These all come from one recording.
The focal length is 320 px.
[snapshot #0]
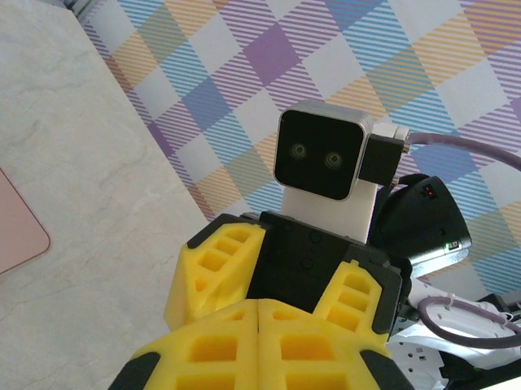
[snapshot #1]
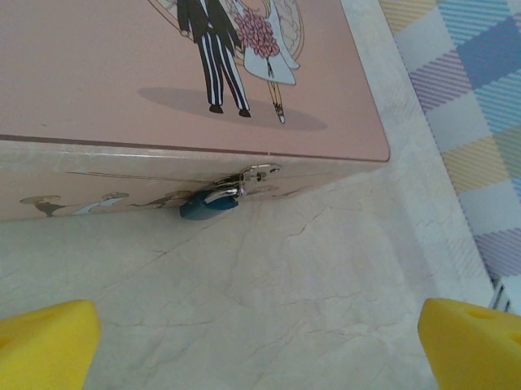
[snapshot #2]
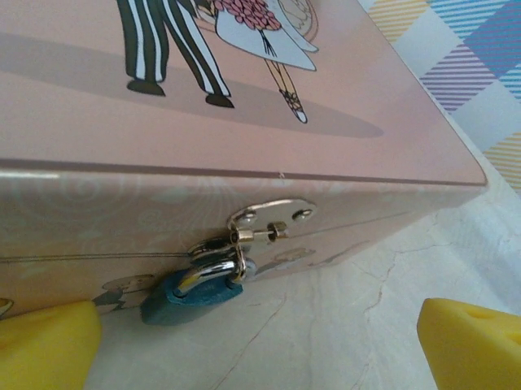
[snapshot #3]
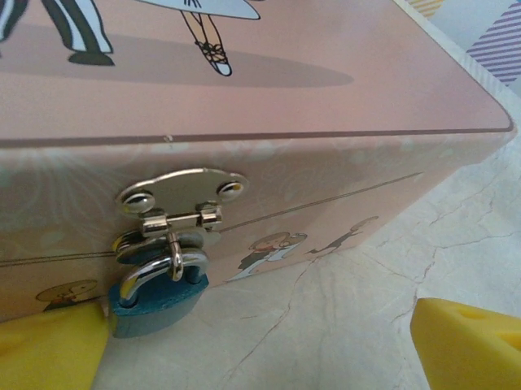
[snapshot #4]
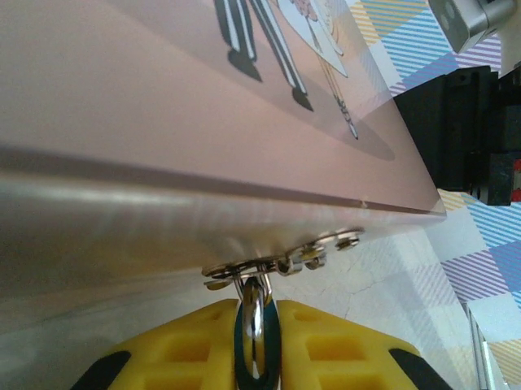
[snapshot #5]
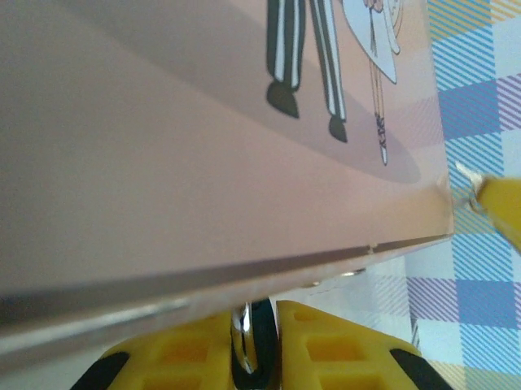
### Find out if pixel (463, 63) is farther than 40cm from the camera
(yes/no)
yes

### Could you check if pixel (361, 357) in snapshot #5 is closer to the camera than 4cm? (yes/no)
no

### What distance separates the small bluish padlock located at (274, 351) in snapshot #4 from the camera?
approximately 7.0cm

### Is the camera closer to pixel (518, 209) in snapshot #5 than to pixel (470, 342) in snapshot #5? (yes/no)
yes

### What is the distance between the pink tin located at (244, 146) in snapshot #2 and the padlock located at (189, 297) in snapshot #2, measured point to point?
approximately 5.0cm

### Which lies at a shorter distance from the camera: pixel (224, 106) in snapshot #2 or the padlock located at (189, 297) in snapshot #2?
pixel (224, 106) in snapshot #2

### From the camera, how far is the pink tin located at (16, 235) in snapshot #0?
approximately 28.9cm

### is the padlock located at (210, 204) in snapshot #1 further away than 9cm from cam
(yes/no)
yes

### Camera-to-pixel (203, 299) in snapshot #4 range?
approximately 12.8cm

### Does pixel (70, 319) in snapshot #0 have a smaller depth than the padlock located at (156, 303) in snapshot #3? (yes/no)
no

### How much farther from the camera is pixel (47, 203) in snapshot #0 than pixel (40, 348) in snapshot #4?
34.0cm

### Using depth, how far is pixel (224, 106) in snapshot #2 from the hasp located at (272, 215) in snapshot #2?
approximately 2.7cm

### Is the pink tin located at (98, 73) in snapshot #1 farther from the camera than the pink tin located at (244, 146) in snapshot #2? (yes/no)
yes

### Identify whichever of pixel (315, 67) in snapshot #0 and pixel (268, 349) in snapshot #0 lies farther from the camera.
pixel (315, 67) in snapshot #0

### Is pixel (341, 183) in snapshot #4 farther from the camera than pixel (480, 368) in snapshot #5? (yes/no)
no

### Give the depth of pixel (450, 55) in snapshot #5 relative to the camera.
approximately 55.6cm

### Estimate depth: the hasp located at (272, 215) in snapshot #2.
approximately 7.5cm

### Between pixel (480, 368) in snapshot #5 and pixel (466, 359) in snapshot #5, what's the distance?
approximately 2.4cm

